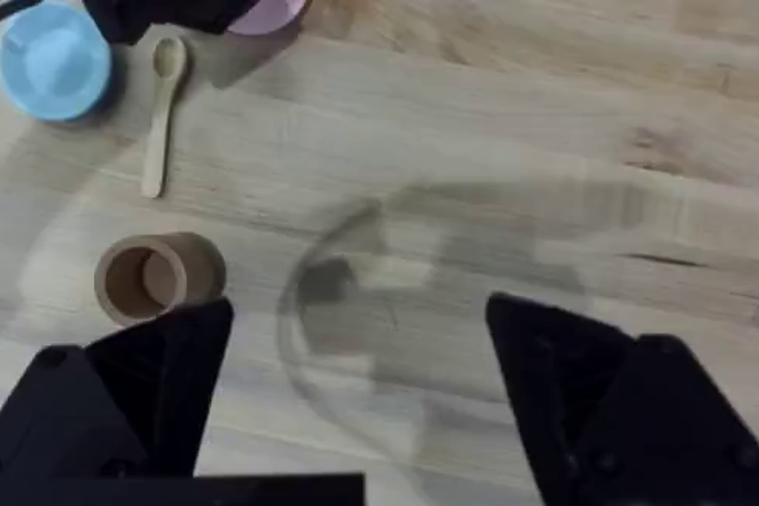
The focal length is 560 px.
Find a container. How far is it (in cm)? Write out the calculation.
Position in the image: (156, 276)
Edges: (94, 291), (219, 253)
Span in the image = sqrt((219 - 94)**2 + (291 - 253)**2) = 131 px
True span ~ 8.3 cm
Distance from the camera = focal length * true span / span in the image = 560 * 8.3 / 131 = 35.5 cm
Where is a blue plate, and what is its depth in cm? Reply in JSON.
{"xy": [56, 62], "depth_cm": 38.5}
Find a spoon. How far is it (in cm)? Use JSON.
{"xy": [159, 119], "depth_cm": 38.7}
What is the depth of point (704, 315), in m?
0.387
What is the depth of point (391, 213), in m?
0.389
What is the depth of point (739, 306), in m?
0.385
